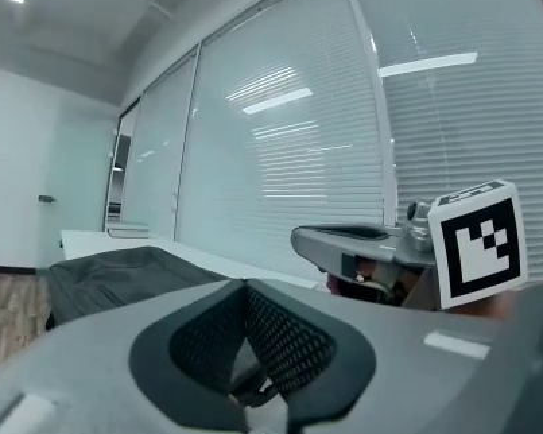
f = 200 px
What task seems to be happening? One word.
Packing
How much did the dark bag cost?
Can't tell from the photo
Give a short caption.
Gripper view in a glass-walled office
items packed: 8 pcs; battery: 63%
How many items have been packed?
8 pcs
What depth would a depth sensor at the camera report for the bag at (131, 275)? Give it in cm.
~37.5 centimeters.
From this vantage point, how far off is point (272, 97)? Give it in cm.
~81.7 centimeters.
